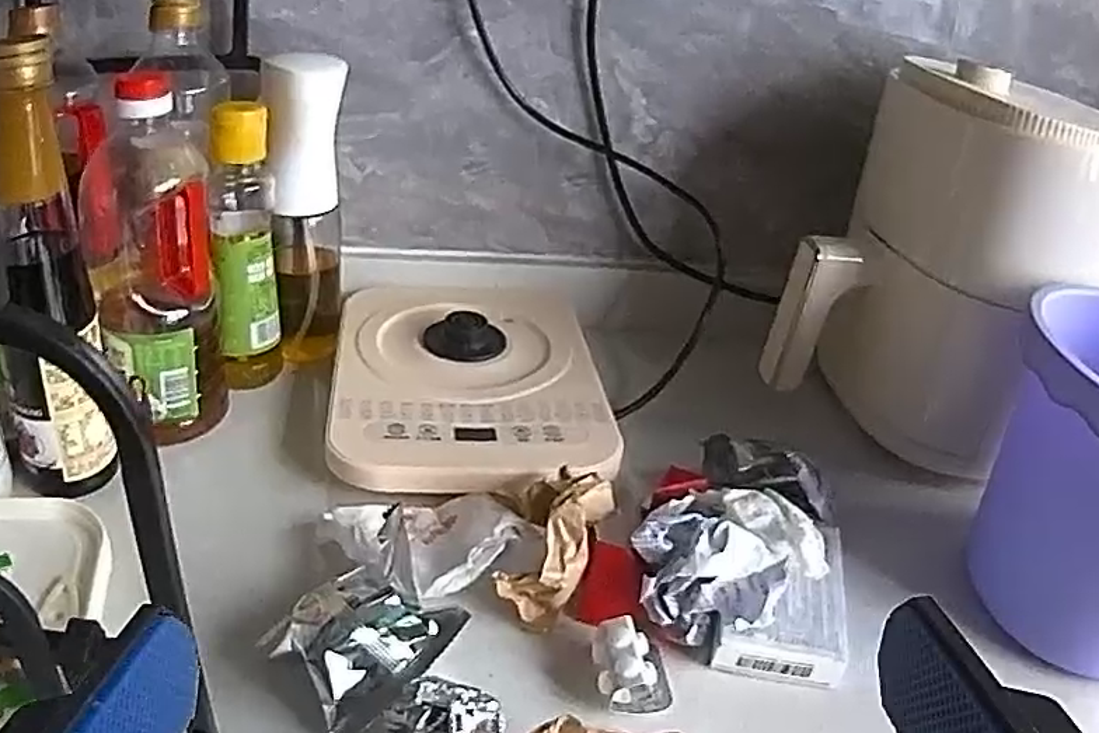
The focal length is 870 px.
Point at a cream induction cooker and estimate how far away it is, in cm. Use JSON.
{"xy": [473, 384], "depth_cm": 53.5}
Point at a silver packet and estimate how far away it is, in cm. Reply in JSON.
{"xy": [359, 642], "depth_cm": 33.0}
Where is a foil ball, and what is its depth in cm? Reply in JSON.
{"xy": [443, 729], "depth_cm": 30.1}
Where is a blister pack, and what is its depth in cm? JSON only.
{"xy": [628, 665], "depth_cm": 35.6}
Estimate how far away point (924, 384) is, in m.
0.520
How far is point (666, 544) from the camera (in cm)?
38.4
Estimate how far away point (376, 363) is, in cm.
54.5
